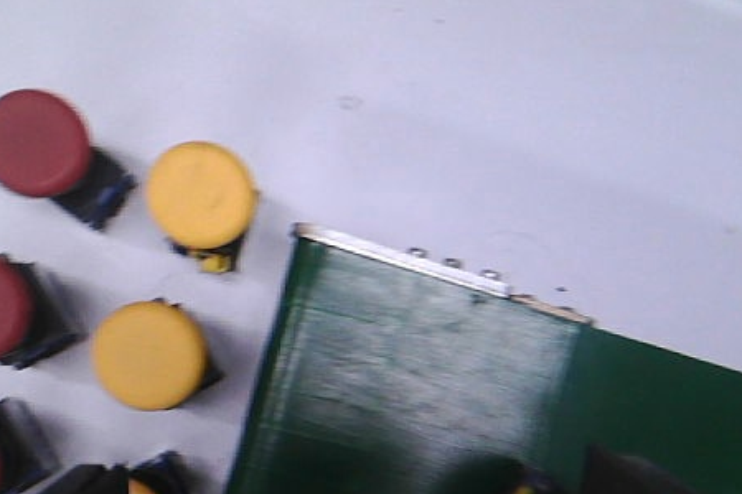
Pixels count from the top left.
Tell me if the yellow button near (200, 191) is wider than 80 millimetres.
No
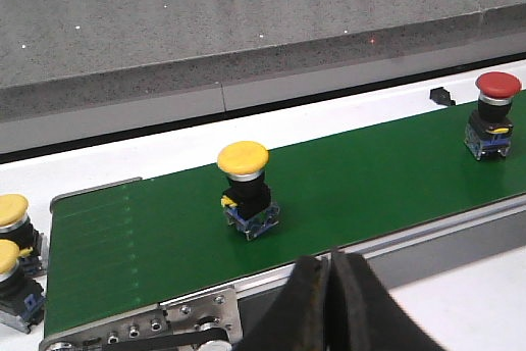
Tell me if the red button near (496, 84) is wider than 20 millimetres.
Yes
